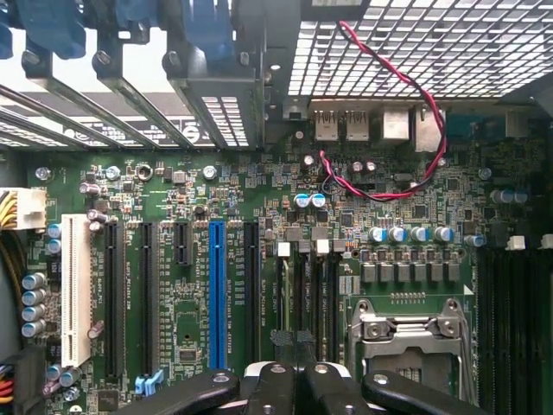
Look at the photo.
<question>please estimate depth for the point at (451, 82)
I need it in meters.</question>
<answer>0.156 m</answer>
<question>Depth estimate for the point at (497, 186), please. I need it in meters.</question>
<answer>0.215 m</answer>
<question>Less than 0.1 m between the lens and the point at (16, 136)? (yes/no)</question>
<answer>no</answer>
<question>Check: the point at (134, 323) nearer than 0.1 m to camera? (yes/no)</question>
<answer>no</answer>
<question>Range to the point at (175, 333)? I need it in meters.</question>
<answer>0.207 m</answer>
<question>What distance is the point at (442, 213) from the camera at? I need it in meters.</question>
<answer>0.213 m</answer>
